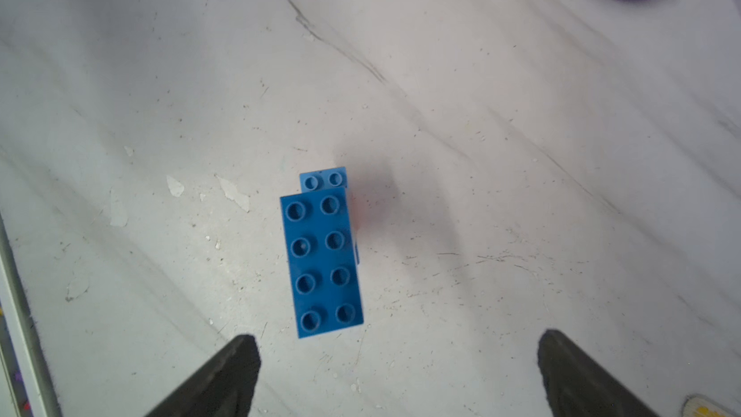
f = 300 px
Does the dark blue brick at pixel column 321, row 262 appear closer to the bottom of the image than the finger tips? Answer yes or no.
No.
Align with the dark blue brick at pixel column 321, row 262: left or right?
Left, judging by the image.
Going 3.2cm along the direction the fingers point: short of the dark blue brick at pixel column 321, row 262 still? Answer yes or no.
Yes
